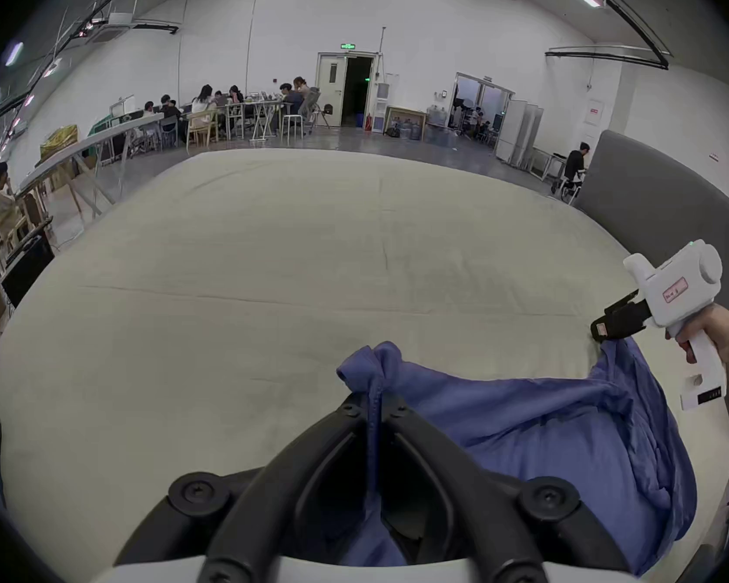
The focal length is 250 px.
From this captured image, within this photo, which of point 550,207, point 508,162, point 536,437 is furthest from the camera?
point 508,162

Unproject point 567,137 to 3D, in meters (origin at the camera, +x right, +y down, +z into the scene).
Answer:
(6.216, -4.799, 4.869)

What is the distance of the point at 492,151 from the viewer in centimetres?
605.3

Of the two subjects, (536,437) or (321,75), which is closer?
(536,437)

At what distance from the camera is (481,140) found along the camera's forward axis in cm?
609.9

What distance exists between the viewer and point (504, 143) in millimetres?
5178

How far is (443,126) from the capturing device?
195.69 inches

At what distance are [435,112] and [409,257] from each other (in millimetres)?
6590

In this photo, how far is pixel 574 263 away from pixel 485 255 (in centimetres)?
29.1

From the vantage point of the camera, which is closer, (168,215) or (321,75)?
(168,215)

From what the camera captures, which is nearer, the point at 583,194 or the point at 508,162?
the point at 583,194

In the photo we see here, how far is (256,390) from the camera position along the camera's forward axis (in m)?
0.197

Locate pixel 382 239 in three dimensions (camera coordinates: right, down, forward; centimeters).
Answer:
(2.9, -8.5, 40.2)

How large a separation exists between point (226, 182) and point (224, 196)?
0.367 ft

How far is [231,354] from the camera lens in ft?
0.719

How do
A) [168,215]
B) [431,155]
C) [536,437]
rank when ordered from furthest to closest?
[431,155] > [168,215] > [536,437]

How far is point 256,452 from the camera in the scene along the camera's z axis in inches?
6.19

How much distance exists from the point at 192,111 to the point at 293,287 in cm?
524.3

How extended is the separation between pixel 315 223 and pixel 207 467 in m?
0.385

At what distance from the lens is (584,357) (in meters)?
0.250

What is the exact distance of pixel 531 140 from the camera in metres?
4.500

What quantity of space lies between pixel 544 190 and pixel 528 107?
252.5 cm

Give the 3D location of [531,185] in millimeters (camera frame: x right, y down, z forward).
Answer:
(3260, -2088, 3846)
